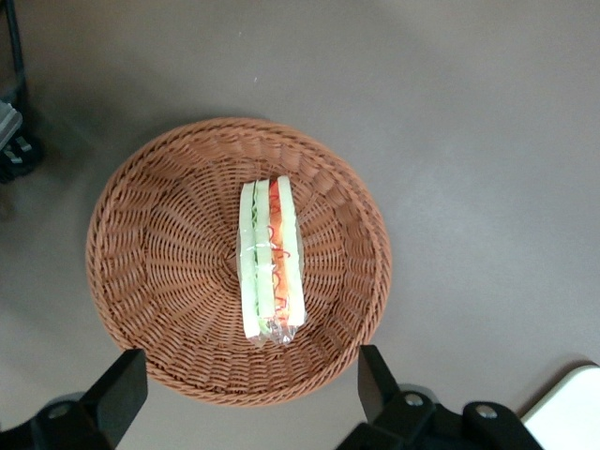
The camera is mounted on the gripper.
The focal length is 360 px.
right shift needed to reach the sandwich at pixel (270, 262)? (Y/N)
N
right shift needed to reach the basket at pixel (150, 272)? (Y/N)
N
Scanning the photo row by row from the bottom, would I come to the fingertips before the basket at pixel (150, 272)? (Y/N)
Y.
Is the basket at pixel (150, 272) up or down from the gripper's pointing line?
You'd move down.
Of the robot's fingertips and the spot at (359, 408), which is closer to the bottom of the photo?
The spot at (359, 408) is closer to the bottom edge than the robot's fingertips.
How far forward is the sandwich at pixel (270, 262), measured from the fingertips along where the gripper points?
Something like 16.6 cm.
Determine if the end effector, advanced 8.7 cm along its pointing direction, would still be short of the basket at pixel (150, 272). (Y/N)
Y
